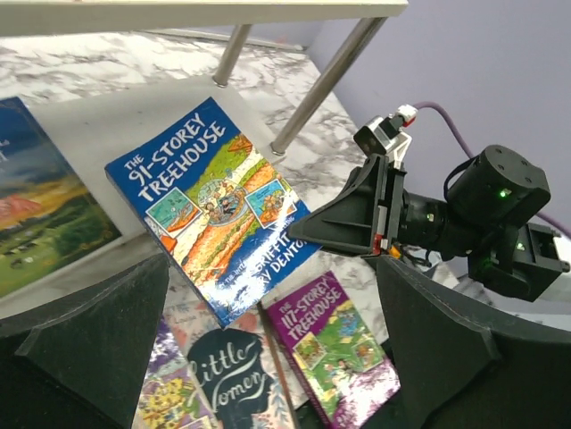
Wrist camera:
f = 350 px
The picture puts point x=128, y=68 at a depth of 0.610m.
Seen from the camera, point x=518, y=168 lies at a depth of 0.318m.
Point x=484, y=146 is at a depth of 0.719m.
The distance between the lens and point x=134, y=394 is 0.115m.
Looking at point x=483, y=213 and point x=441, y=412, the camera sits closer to point x=441, y=412.
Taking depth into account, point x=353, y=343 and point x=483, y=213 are 0.281m apart.
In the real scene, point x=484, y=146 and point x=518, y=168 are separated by 0.457m, point to point.
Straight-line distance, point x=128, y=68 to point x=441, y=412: 0.689m.
